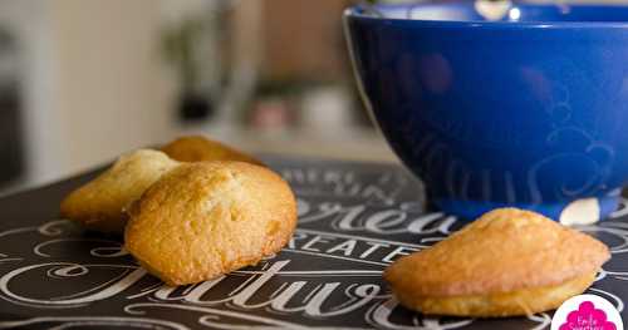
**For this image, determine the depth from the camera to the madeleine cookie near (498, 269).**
16.5 in

